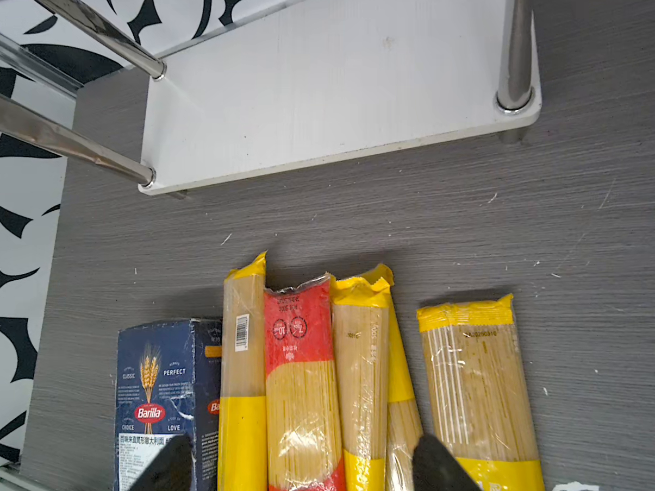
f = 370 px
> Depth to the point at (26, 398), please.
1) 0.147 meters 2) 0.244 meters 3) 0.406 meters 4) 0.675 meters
4)
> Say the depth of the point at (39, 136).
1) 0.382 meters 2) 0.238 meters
1)
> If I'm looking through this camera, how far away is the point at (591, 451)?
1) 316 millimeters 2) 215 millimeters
1)
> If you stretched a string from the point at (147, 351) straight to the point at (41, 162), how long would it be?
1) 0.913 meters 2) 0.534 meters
2)
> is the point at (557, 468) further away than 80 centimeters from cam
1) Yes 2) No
2)
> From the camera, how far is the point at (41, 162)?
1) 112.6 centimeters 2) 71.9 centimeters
2)
